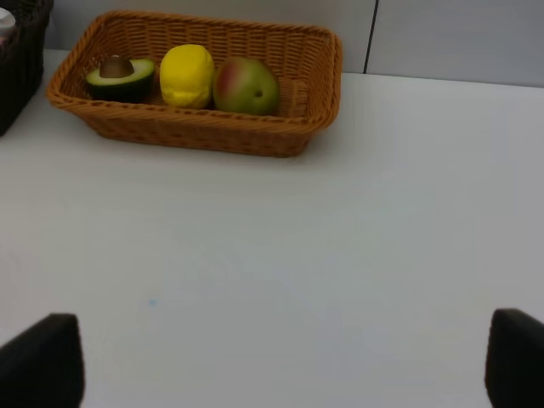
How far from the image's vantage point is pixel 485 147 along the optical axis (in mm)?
579

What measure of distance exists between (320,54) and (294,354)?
14.53 inches

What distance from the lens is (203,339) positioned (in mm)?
413

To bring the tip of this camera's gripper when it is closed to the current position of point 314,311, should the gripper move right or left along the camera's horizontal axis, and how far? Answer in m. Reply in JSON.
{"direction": "right", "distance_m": 0.032}

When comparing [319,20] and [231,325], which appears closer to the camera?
[231,325]

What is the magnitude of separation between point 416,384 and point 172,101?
366 millimetres

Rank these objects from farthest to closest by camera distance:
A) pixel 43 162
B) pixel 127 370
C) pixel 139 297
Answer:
1. pixel 43 162
2. pixel 139 297
3. pixel 127 370

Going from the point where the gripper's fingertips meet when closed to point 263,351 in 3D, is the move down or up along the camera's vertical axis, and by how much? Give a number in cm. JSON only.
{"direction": "down", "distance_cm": 8.3}

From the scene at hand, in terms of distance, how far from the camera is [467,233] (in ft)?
1.62

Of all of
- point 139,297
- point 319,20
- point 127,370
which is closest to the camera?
point 127,370

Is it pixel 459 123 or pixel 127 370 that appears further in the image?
pixel 459 123

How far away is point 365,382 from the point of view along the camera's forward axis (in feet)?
1.28

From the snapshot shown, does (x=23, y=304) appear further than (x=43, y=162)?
No

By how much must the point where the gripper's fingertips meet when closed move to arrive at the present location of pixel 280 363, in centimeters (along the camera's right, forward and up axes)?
(0.2, 28.1, -9.1)

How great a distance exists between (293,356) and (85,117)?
12.59 inches

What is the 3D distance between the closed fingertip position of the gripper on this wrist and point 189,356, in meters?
0.30

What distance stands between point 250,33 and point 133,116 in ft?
0.67

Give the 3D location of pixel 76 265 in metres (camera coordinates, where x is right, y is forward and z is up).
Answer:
(-0.175, 0.463, -0.052)

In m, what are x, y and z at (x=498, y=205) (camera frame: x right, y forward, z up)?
(0.227, 0.518, 0.002)

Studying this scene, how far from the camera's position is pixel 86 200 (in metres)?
0.52

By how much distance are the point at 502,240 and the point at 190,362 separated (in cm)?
30.7

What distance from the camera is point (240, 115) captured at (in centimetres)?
49.9

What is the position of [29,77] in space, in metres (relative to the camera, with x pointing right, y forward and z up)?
(-0.277, 0.591, 0.148)

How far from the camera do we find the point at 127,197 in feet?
1.71

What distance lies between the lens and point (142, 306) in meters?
0.43

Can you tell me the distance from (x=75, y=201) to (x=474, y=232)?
15.43 inches

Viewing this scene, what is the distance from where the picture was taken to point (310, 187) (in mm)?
533
